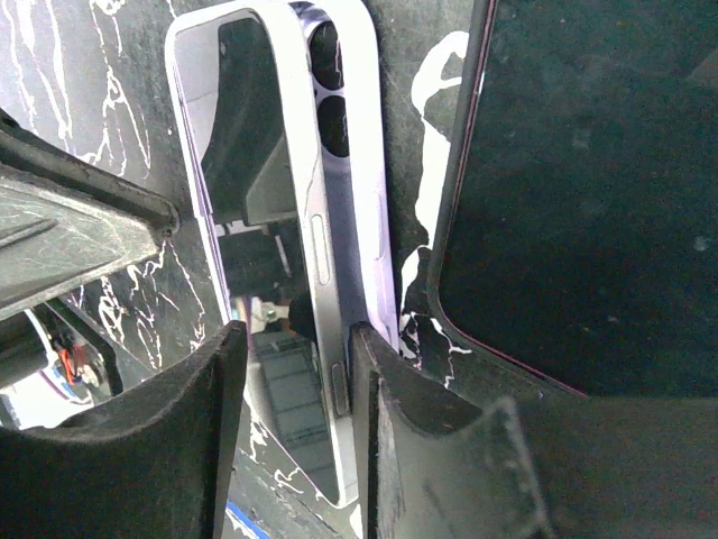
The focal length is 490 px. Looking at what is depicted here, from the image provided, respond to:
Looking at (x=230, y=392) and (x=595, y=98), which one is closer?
(x=595, y=98)

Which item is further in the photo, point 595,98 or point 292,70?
point 292,70

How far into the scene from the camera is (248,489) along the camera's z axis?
276mm

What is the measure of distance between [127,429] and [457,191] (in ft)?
0.264

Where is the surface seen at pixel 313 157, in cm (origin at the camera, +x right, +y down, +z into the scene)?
(-1.1, -2.7, 11.9)

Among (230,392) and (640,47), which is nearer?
(640,47)

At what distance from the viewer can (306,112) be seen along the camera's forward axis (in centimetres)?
11.5

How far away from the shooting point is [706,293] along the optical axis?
3.48 inches

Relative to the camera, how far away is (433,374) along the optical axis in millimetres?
149

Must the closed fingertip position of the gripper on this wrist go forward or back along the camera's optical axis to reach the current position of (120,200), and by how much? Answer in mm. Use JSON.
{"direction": "forward", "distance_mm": 35}

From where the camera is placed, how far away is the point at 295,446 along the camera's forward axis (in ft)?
0.543

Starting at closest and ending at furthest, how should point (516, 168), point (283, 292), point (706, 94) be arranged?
point (706, 94) → point (516, 168) → point (283, 292)

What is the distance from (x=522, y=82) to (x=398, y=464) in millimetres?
71

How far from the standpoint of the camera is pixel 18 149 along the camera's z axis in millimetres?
175

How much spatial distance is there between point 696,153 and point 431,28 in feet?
0.189

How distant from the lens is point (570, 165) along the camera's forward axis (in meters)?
0.093

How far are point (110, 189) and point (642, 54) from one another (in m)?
0.174

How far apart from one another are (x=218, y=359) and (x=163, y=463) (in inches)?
1.61

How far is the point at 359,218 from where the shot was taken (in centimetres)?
12.6

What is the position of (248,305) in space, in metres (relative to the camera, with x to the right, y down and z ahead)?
(-0.036, 0.012, 0.155)

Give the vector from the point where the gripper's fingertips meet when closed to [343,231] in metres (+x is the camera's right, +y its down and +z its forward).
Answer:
(0.015, -0.029, -0.018)

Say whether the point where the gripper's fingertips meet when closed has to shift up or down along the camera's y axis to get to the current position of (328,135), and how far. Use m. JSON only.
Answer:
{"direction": "up", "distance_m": 0.053}

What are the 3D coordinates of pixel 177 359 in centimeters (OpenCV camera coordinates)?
(-9.9, 4.9, 25.8)

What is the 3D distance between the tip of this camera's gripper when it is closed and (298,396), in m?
0.023

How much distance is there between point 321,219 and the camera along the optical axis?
0.125 meters

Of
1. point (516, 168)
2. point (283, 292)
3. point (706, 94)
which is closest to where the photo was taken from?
point (706, 94)
